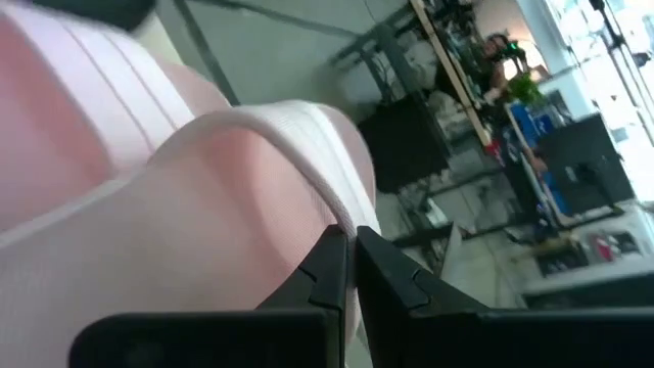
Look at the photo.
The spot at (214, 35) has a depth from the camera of 5.9 ft.
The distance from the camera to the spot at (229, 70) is 5.8 ft.
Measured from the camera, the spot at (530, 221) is 8.5 ft away.
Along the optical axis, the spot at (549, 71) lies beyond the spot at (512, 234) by 2.6 ft.
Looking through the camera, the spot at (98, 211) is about 0.4 ft away.
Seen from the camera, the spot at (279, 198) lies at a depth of 0.5 ft.
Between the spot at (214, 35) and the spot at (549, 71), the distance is 11.6 ft.
